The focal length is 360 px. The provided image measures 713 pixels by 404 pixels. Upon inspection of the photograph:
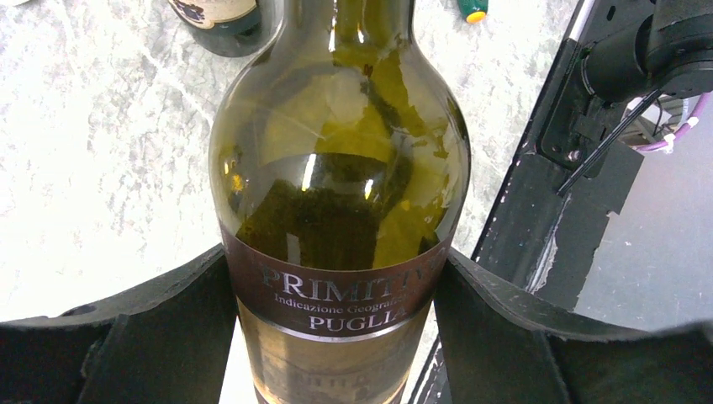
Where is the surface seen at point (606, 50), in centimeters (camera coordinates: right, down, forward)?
(22.1, -13.5, 31.6)

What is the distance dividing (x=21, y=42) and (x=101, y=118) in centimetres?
7.9

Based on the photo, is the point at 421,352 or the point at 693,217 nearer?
the point at 421,352

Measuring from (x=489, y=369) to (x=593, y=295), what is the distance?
34.6cm

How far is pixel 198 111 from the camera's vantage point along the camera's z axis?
300mm

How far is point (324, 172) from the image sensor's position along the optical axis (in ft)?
0.255

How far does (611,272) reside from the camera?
0.360 m

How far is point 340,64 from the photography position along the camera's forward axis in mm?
78

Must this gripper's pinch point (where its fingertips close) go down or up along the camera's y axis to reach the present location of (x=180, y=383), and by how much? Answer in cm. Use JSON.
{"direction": "down", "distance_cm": 2.6}

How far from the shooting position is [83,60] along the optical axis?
286 millimetres

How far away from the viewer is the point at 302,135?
78 millimetres

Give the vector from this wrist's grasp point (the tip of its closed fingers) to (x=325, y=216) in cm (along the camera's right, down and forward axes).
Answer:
(0.0, -1.5, -7.0)

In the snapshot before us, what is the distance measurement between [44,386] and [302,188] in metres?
0.053

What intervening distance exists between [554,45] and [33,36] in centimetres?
45.2

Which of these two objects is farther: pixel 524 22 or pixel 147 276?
pixel 524 22

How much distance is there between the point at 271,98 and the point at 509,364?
0.076m

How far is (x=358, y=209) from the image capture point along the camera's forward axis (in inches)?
3.13

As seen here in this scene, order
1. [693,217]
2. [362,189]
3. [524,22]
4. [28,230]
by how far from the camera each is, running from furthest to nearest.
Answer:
[693,217]
[524,22]
[28,230]
[362,189]

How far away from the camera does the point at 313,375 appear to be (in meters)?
0.109

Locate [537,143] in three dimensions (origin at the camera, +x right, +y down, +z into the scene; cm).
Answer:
(17.5, -5.8, 34.7)

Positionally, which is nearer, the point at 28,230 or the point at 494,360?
the point at 494,360

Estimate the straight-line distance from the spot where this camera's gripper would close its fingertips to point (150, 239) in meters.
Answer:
0.218

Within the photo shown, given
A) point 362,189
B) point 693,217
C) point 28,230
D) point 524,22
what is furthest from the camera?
point 693,217

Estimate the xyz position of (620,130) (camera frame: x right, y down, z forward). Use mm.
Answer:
(219, -61, 298)

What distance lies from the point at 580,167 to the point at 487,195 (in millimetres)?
83

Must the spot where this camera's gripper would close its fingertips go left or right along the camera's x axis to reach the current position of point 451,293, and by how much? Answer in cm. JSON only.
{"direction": "right", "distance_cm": 3.7}

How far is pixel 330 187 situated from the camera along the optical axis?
0.078 meters
